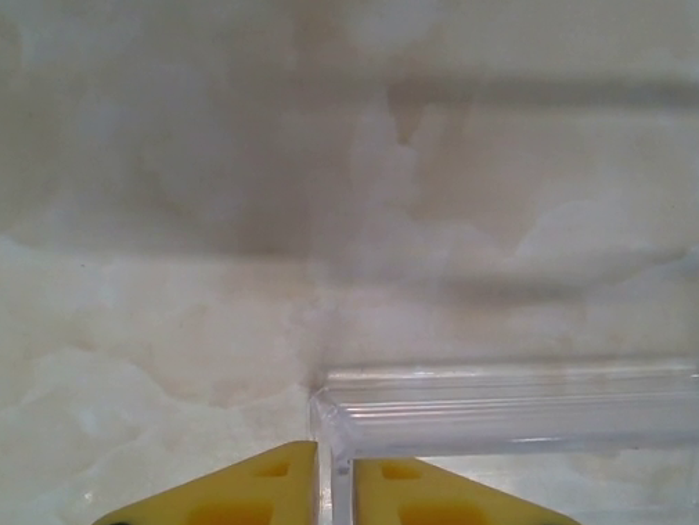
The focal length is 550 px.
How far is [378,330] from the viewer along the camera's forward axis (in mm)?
135

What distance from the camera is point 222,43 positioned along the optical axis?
119mm

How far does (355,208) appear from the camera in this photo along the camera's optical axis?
129 mm

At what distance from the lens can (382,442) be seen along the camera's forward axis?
13.7 centimetres

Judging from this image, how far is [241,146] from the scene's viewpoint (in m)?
0.123

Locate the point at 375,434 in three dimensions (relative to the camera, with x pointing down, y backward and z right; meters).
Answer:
(0.044, -0.138, 0.007)

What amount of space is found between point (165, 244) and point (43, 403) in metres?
0.051

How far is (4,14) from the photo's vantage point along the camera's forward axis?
4.47 inches

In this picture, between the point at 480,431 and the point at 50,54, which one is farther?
the point at 480,431

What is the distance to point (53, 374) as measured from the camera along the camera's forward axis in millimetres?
130

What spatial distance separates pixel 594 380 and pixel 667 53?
0.081 metres

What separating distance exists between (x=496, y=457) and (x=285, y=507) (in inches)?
3.65

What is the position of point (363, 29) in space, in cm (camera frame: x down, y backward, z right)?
(-5.1, -12.1, 0.3)

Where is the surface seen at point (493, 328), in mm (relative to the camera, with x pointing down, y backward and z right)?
(17, -138, 36)

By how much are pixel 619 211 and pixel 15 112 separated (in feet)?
0.466

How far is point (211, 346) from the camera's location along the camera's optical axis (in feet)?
0.434

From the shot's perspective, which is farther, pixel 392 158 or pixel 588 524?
pixel 588 524

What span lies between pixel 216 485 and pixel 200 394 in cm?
6.5

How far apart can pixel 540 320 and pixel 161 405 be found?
0.320ft

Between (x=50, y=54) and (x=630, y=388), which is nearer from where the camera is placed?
(x=50, y=54)

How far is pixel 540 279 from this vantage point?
0.136 meters
